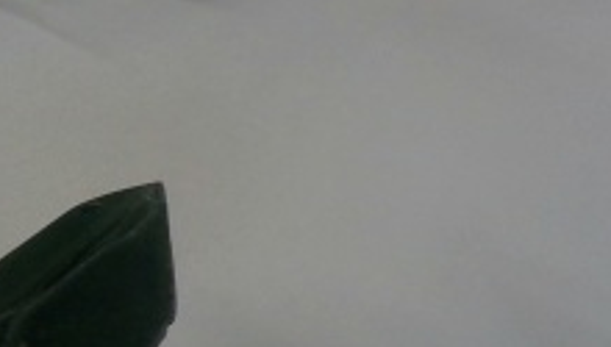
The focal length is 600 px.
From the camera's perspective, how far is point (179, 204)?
0.238 metres

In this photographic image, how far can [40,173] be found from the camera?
0.261 m

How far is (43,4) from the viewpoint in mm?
377

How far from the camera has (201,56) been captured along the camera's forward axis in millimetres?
318

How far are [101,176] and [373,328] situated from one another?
0.431ft

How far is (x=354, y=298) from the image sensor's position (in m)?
0.196

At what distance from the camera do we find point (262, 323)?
7.62 inches

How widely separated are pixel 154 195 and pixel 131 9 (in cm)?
30.5

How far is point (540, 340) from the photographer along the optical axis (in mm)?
175

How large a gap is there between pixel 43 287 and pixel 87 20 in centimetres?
32.0

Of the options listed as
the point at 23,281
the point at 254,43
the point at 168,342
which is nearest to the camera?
the point at 23,281

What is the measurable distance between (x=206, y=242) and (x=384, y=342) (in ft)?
0.247

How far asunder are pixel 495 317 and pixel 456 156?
3.09 inches

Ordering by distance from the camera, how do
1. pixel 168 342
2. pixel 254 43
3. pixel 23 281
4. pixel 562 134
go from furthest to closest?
pixel 254 43, pixel 562 134, pixel 168 342, pixel 23 281

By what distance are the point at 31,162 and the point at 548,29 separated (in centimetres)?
25.6

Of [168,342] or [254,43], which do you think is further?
[254,43]

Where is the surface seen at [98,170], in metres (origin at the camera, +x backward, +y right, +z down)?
(-0.258, -0.081, -0.001)

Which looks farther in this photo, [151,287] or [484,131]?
[484,131]

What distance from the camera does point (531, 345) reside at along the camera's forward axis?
17.5cm

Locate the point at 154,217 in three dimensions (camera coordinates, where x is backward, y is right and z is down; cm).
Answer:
(-8.4, -1.9, 0.6)

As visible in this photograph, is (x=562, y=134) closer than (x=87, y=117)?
Yes

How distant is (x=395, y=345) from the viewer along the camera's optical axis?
18.1cm

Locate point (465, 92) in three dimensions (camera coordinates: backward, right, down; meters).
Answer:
(-0.274, 0.075, -0.038)
